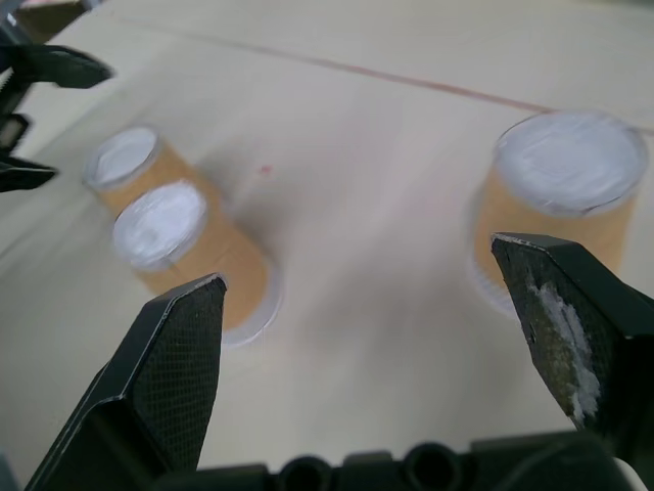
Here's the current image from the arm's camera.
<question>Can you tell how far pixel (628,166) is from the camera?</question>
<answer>~0.153m</answer>
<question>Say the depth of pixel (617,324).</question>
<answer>~0.059m</answer>
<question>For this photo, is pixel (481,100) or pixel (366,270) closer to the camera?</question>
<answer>Pixel (366,270)</answer>
